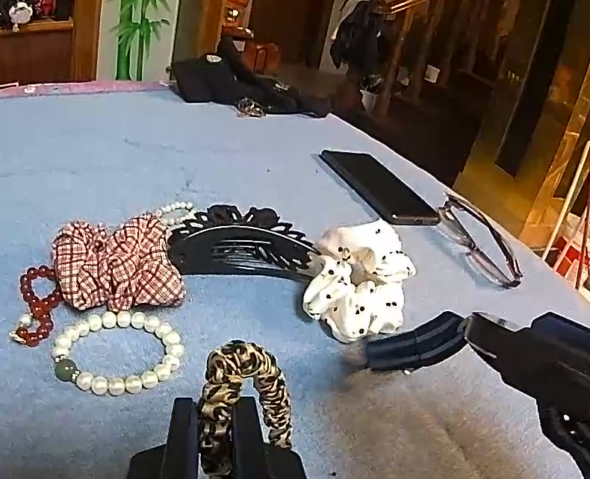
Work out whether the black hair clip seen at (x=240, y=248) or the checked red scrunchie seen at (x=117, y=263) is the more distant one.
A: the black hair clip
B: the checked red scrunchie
A: the black hair clip
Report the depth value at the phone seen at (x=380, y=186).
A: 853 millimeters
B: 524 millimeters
B: 524 millimeters
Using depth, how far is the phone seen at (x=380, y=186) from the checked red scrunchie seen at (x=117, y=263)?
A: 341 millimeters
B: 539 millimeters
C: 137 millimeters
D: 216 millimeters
A: 341 millimeters
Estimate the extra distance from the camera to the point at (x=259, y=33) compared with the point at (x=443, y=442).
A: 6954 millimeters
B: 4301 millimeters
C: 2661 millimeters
B: 4301 millimeters
